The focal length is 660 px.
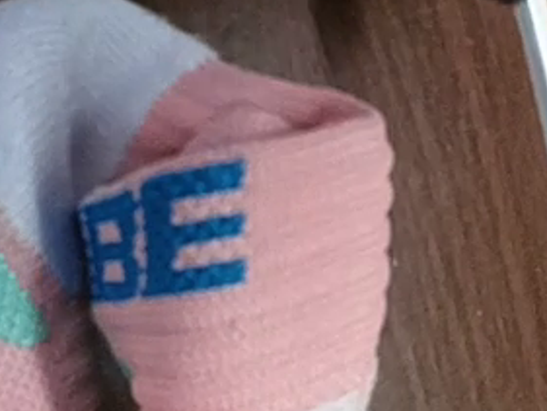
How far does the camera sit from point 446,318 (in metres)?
0.136

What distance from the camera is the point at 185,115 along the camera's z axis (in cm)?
8.5

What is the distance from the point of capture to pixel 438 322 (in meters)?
0.135

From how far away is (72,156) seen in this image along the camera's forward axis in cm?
8.2

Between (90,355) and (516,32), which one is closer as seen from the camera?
(90,355)

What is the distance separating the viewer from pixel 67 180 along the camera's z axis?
3.20 inches

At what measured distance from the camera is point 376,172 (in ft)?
0.255

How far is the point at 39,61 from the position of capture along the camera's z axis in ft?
0.263

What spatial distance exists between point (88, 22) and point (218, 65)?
2.0cm

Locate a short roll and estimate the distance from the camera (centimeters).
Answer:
(252, 287), 6.6 centimeters

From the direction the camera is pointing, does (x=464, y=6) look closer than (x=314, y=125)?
No

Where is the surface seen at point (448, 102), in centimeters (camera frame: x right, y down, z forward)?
(3.8, -2.2, 13.8)

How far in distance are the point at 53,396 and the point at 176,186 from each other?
1.47 inches

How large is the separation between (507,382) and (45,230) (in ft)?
0.376

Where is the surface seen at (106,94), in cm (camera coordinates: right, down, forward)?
(-2.2, -1.5, 8.5)

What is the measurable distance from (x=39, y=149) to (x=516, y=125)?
4.50 inches

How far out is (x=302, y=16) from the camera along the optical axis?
0.119 m

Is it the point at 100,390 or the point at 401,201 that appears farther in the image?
the point at 401,201
